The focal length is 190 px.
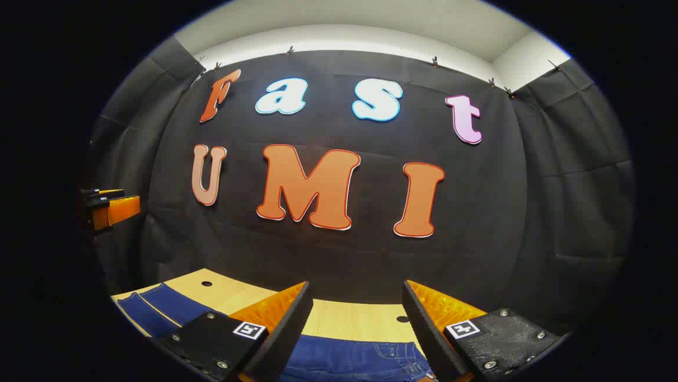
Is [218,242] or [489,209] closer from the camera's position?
[489,209]

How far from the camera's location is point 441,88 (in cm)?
68.3

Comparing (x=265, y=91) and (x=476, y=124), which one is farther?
(x=265, y=91)

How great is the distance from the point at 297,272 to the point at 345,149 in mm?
600

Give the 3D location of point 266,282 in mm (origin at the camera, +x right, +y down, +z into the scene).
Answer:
(-345, 467, 721)

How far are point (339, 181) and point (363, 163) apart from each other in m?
0.120

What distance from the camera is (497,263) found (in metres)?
0.625

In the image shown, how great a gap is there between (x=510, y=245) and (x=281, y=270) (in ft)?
3.744

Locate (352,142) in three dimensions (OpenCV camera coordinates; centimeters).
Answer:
(5.0, -21.1, 69.8)

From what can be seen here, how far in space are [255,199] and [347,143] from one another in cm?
44.7

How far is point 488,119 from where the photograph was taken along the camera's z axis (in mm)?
657

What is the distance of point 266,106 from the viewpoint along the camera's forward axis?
29.39 inches

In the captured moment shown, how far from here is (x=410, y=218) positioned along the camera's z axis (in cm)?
67.6

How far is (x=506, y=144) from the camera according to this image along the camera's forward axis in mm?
642

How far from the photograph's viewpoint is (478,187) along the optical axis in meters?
0.659

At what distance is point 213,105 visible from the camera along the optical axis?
0.765 m

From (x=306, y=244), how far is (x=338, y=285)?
24.4 centimetres

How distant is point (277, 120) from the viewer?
733mm

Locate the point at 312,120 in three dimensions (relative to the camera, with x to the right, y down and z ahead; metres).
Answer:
(-0.111, -0.329, 0.720)

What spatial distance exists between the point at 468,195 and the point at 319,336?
0.839m
